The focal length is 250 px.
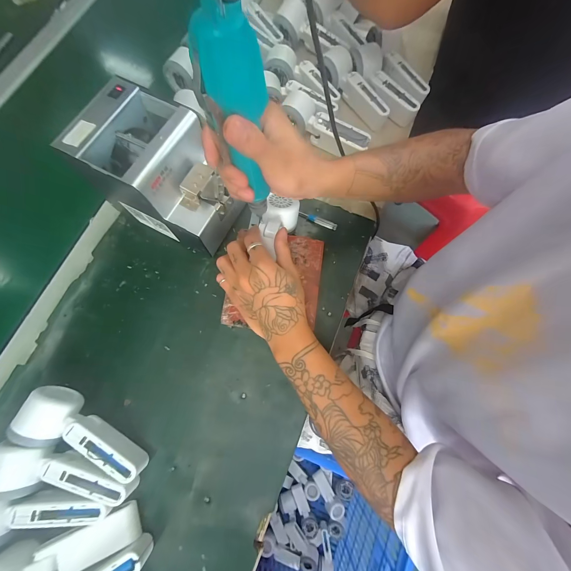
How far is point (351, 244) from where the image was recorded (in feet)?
1.421

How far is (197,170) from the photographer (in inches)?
13.09

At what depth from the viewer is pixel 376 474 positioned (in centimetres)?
26.7

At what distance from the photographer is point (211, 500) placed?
1.076 feet

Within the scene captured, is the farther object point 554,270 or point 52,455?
point 52,455

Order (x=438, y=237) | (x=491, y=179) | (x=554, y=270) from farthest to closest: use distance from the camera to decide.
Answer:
1. (x=438, y=237)
2. (x=491, y=179)
3. (x=554, y=270)

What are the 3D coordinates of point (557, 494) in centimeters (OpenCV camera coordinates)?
(18.4, 14.1, 17.1)

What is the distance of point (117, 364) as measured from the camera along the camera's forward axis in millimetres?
371

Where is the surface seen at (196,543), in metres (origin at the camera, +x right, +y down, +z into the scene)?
(-0.113, 0.326, 0.321)

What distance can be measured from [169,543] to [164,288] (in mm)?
333

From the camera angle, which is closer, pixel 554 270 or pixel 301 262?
pixel 554 270

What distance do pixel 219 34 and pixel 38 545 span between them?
0.541 metres

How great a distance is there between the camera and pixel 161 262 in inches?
16.27

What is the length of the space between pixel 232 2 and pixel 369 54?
0.441 m

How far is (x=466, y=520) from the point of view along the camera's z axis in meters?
0.217

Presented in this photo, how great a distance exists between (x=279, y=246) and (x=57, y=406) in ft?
1.122

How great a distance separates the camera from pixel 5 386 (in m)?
0.349

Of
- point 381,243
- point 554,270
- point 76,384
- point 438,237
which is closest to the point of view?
point 554,270

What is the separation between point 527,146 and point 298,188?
0.764 ft

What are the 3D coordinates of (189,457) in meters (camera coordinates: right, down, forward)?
(-0.129, 0.231, 0.341)

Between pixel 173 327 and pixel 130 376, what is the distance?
8.8cm

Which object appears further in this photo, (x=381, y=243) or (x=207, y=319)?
(x=381, y=243)

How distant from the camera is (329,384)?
289 mm
